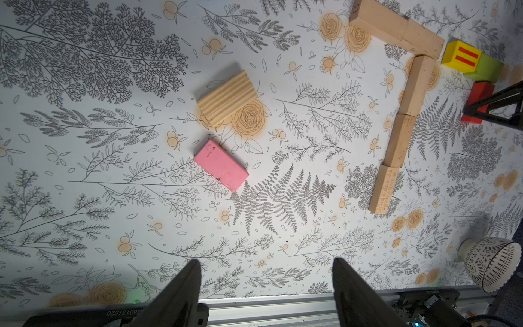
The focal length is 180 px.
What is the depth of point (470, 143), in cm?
34.3
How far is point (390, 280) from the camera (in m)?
0.375
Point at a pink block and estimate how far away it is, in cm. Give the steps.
Pixel: (211, 158)
Edge pixels: (202, 149), (242, 183)
Span in pixels = sqrt((242 - 202)^2 + (183 - 149)^2) = 52 px
True span ≈ 5.9 cm
Depth = focal length * true span / span in pixels = 180 * 5.9 / 52 = 20.4 cm
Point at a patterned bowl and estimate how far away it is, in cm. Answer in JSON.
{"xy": [480, 257], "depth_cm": 36.6}
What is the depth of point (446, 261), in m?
0.416
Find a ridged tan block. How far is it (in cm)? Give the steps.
Pixel: (227, 99)
Edge pixels: (204, 115), (251, 83)
Span in pixels = sqrt((251 - 204)^2 + (115 - 83)^2) = 57 px
True span ≈ 6.0 cm
Depth = focal length * true span / span in pixels = 180 * 6.0 / 57 = 18.9 cm
